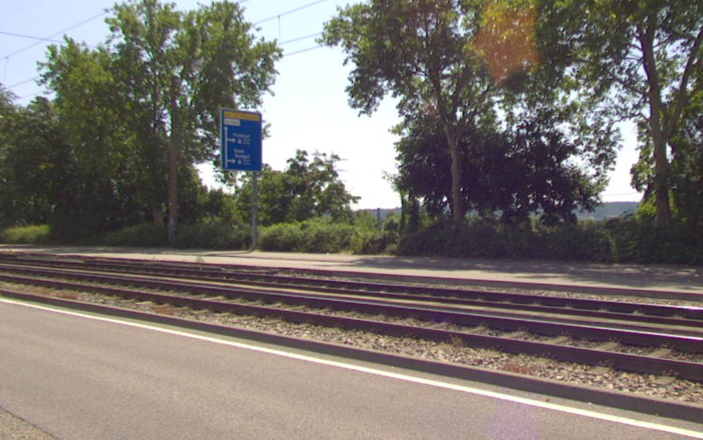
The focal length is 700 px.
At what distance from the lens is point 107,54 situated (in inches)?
2066

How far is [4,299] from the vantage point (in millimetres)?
15361

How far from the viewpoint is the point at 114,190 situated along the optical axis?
181 ft

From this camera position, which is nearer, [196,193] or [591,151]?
[591,151]

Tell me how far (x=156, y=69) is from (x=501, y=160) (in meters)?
27.6

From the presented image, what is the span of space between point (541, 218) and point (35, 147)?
4183cm

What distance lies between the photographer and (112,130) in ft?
169

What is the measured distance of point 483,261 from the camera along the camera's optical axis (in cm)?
2892

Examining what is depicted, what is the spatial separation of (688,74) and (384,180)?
15.3 m

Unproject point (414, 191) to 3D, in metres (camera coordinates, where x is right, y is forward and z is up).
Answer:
(3.29, 35.69, 1.43)

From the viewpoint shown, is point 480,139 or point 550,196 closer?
point 550,196

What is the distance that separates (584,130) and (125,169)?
42.4 metres

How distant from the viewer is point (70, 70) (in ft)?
155

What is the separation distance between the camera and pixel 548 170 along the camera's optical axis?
95.6 ft

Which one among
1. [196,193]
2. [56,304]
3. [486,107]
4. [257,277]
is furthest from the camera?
[196,193]

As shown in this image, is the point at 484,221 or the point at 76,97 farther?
the point at 76,97

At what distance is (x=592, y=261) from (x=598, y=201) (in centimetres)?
587

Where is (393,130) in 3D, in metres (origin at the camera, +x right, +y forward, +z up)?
(2.34, 37.38, 4.73)

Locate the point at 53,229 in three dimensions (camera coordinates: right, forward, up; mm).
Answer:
(-24695, 61491, -725)

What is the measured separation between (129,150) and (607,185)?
4172cm

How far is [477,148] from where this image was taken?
101 feet

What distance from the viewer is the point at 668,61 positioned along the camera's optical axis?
2938cm

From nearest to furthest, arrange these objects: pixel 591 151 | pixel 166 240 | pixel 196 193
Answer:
pixel 591 151 → pixel 166 240 → pixel 196 193
